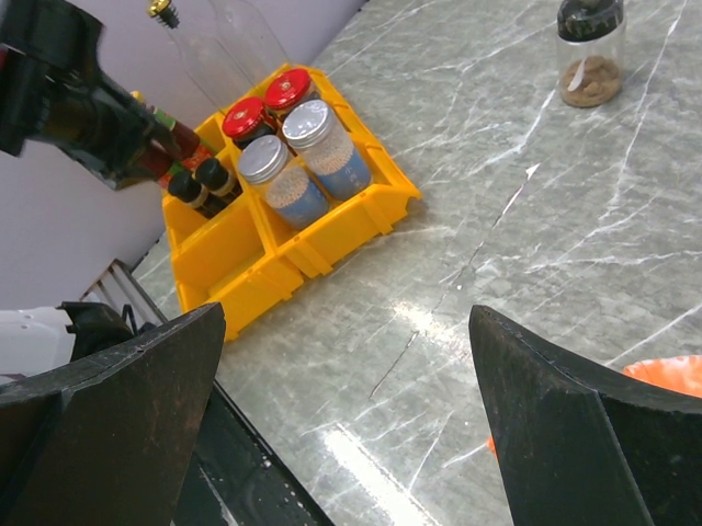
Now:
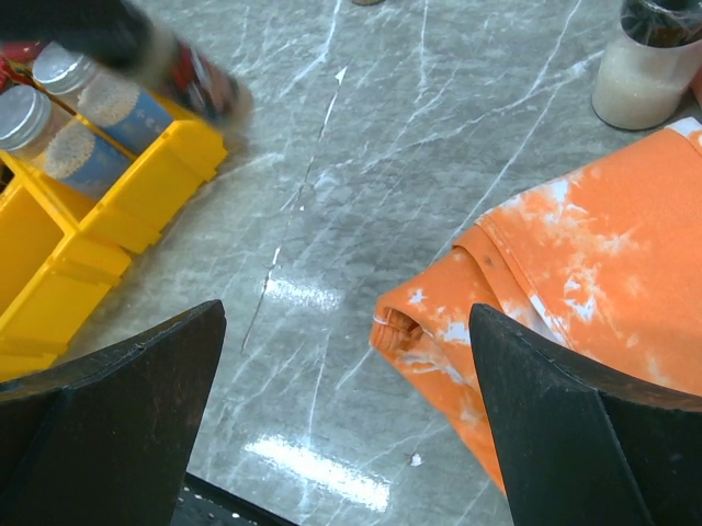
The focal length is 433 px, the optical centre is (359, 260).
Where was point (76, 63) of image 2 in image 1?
[317, 126]
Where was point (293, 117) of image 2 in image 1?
[474, 198]
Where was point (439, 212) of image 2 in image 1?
[593, 337]
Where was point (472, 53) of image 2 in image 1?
[678, 183]
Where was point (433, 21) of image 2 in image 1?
[644, 139]
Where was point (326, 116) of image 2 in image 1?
[506, 207]
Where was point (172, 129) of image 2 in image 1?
[370, 191]
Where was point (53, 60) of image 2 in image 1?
[301, 121]
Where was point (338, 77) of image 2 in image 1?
[528, 171]
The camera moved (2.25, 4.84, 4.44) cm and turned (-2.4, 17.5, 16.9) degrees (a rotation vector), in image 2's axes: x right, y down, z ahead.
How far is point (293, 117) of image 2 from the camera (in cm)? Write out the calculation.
Match in image 1: (474, 198)
Lens distortion: small
Corrected for the turn = (474, 198) rotated by (2.4, -17.5, -16.9) degrees = (316, 170)
Parallax in y = 170 - 117 = 53 px
Pixels from centre = 170 - 260 = -90 px
Depth = (focal length * move down - pixels from centre * move ahead) / parallax = (433 * 4.84 - (-90) * 4.44) / 53 = (2095.72 - (-399.6)) / 53 = 2495.32 / 53 = 47.1 cm
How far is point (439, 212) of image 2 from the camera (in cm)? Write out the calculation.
Match in image 1: (593, 337)
Lens distortion: small
Corrected for the turn = (593, 337) rotated by (2.4, -17.5, -16.9) degrees = (451, 266)
Parallax in y = 266 - 212 = 54 px
Pixels from centre = 266 - 260 = 6 px
Depth = (focal length * move down - pixels from centre * move ahead) / parallax = (433 * 4.84 - 6 * 4.44) / 54 = (2095.72 - 26.64) / 54 = 2069.08 / 54 = 38.3 cm
